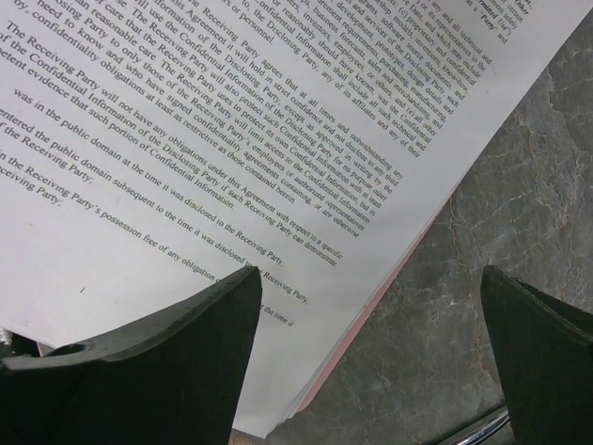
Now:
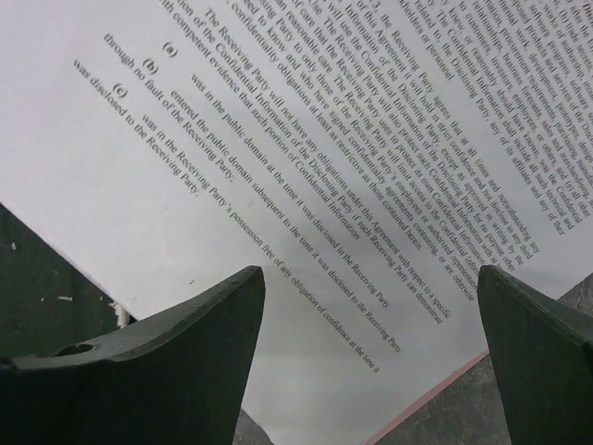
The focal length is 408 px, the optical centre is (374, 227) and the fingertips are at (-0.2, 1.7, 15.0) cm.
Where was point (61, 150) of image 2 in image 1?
out of view
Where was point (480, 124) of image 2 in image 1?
[312, 76]
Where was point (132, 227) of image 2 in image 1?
out of view
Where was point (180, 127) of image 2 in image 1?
[20, 143]
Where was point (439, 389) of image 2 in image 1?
[355, 330]
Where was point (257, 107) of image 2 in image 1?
[94, 107]
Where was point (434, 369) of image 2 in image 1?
[341, 310]
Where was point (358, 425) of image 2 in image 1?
[287, 383]
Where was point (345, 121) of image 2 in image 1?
[184, 102]
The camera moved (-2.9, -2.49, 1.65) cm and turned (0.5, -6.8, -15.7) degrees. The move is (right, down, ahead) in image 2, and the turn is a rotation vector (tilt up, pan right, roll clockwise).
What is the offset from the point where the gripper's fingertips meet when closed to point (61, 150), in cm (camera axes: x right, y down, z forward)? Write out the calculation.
Match in image 1: out of view, so can't triangulate
Depth by eye ≈ 13.9 cm
Right of the camera = (x - centre x) * depth / focal length = (61 - 374) * 13.9 / 408 = -10.7 cm
Down from the camera = (y - centre y) * depth / focal length = (150 - 227) * 13.9 / 408 = -2.6 cm
Offset = (right, down, depth) - fingertips = (-10.7, -2.6, 13.9) - (-0.2, 1.7, 15.0) = (-10.5, -4.3, -1.1) cm
Between the fingers? no
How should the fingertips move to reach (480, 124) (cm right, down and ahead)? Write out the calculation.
Match in image 1: (312, 76)
Lens distortion: small
Without the rotation = (312, 76) rotated by (-0.5, 6.8, 15.7) degrees = (403, 76)
Parallax in x = 403 - 480 = -77 px
Pixels from centre = 403 - 374 = 29 px
Depth = (focal length * move right - pixels from centre * move ahead) / parallax = (408 * (-2.9) - 29 * 1.65) / (-77) = (-1183.2 - 47.85) / (-77) = -1231.05 / (-77) = 16.0 cm
Right of the camera = (x - centre x) * depth / focal length = (480 - 374) * 16.0 / 408 = 4.2 cm
Down from the camera = (y - centre y) * depth / focal length = (124 - 227) * 16.0 / 408 = -4.0 cm
Offset = (right, down, depth) - fingertips = (4.2, -4.0, 16.0) - (-0.2, 1.7, 15.0) = (4.4, -5.7, 1.0) cm
Between the fingers? no
